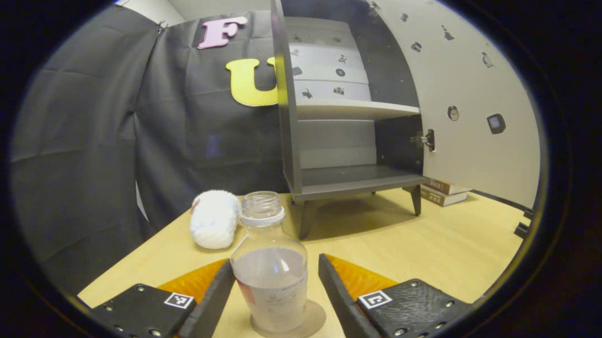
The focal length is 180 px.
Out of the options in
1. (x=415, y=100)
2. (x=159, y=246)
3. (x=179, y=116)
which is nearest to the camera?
(x=159, y=246)

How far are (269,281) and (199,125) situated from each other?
82.5cm

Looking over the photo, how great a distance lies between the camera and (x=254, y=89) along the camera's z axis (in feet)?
2.399

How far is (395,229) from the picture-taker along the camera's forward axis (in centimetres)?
41.6

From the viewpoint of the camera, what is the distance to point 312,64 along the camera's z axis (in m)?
0.601

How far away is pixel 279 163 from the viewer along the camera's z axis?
31.33 inches

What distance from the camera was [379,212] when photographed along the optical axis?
527 millimetres

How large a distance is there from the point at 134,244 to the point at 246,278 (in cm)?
85.5

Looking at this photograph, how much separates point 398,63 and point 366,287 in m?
0.636

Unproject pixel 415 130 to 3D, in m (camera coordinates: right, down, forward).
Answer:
(0.340, -0.125, 0.438)

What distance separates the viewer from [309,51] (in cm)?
59.0

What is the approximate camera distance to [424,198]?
0.568 meters

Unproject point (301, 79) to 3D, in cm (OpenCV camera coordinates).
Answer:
(1.1, -38.6, 60.4)

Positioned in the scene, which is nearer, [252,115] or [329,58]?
[329,58]

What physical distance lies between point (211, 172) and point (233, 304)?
0.693 metres

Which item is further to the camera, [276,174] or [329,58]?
[276,174]

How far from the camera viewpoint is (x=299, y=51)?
1.918ft
